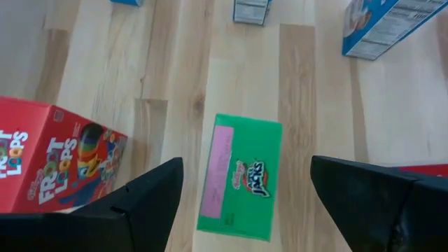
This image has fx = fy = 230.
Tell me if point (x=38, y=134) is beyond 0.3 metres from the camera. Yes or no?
No.
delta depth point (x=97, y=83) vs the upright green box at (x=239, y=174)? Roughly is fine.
Around 0.14 metres.
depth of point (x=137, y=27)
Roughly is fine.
Around 0.29 metres.
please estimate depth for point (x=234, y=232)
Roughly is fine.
Around 0.13 metres.
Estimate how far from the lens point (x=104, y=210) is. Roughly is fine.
Around 0.06 metres.
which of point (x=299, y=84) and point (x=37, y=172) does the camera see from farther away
Point (x=299, y=84).
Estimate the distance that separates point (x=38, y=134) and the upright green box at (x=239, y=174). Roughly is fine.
Around 0.12 metres.
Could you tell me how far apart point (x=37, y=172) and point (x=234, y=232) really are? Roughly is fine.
Around 0.13 metres.
